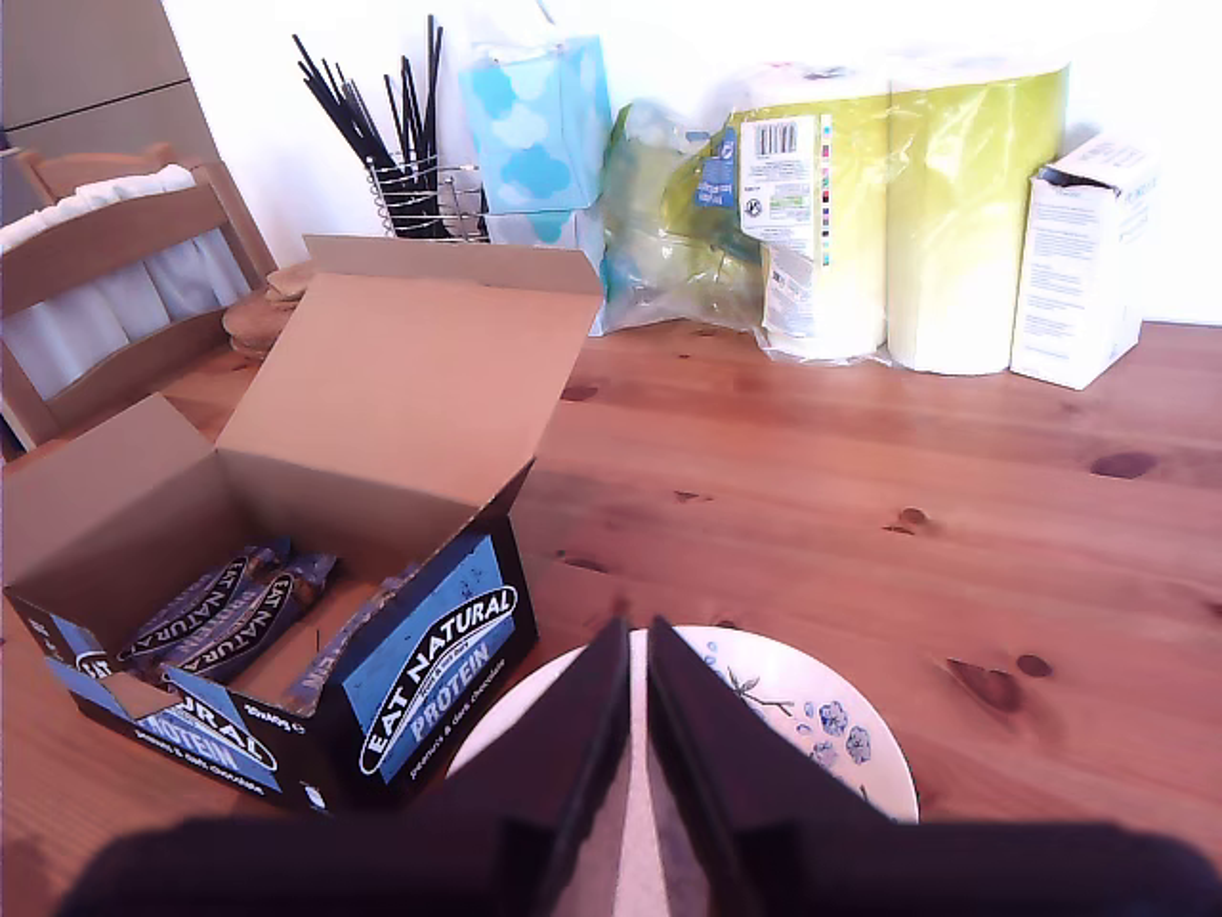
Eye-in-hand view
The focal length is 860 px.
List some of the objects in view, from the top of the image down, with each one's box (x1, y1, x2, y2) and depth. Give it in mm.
- blue tissue box: [460, 36, 613, 214], 734 mm
- white carton box: [1010, 134, 1159, 390], 579 mm
- black wire basket: [367, 157, 491, 243], 908 mm
- wooden chair: [0, 162, 275, 449], 831 mm
- open cardboard box: [4, 237, 601, 810], 510 mm
- white floral plate: [451, 627, 918, 821], 395 mm

